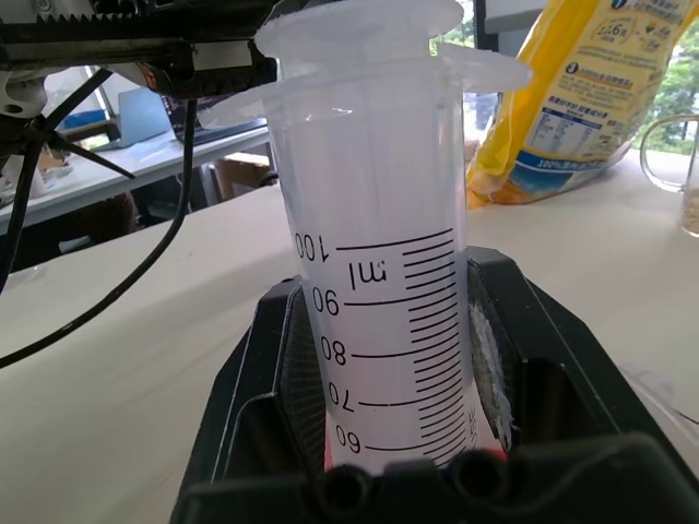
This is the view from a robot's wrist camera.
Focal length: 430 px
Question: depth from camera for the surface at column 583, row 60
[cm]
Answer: 33.6 cm, roughly.

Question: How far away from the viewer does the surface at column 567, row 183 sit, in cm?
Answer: Estimated at 42.4 cm.

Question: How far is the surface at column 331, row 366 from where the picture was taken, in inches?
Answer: I'd say 3.3 in.

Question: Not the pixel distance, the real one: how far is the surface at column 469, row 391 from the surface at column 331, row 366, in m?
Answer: I get 0.029 m.

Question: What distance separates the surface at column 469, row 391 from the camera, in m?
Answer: Close to 0.089 m.

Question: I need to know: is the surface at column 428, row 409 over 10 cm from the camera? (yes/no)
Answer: No.

